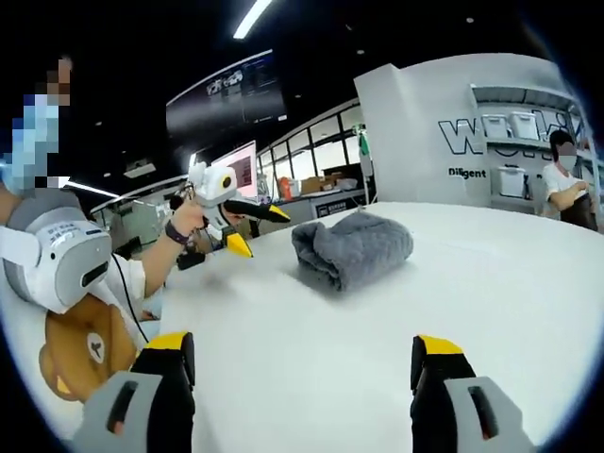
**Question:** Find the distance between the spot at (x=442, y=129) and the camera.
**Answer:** The z-distance from the camera to the spot at (x=442, y=129) is 1.68 meters.

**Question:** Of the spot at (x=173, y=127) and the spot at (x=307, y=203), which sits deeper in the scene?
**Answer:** As for the spot at (x=173, y=127) and the spot at (x=307, y=203), the farther away is the spot at (x=307, y=203).

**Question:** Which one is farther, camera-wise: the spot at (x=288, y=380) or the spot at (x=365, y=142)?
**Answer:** Ranking the spot at (x=288, y=380) and the spot at (x=365, y=142) by depth, the farther comes out as the spot at (x=365, y=142).

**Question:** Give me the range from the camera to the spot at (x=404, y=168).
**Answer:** The camera sees the spot at (x=404, y=168) at a depth of 2.27 meters.

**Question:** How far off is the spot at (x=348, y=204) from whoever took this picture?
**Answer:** The spot at (x=348, y=204) has a depth from the camera of 2.58 meters.

